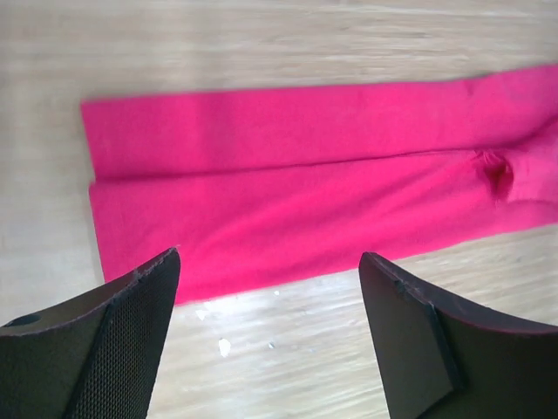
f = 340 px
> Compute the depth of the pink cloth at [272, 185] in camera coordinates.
31.3 cm
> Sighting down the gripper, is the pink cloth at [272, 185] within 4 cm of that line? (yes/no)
No
